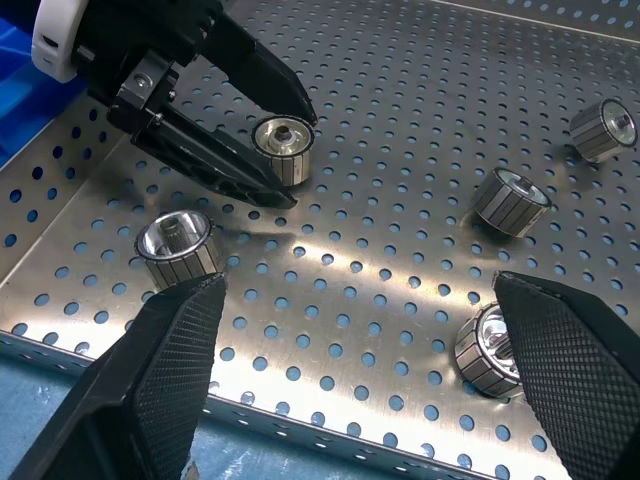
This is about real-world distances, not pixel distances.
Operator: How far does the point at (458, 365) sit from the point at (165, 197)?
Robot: 181 mm
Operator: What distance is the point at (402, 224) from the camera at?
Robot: 235 mm
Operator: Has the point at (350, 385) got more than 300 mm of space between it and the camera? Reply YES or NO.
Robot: NO
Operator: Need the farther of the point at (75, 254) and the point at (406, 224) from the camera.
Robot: the point at (406, 224)
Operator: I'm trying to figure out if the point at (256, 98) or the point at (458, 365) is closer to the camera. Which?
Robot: the point at (458, 365)
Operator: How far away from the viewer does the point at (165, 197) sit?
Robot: 228 mm
